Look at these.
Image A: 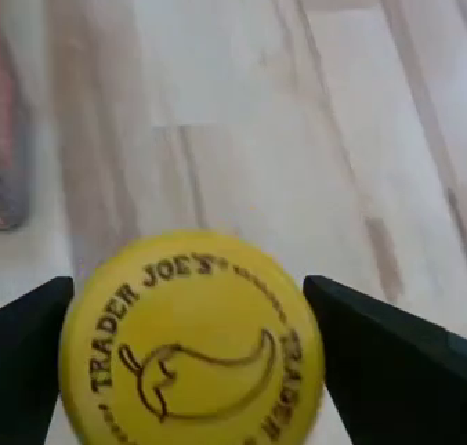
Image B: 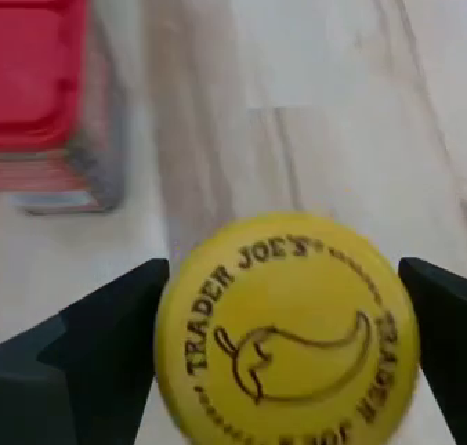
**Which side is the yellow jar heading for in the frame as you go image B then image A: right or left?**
left

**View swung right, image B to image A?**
yes

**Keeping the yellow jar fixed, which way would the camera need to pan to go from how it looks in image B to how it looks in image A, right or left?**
right

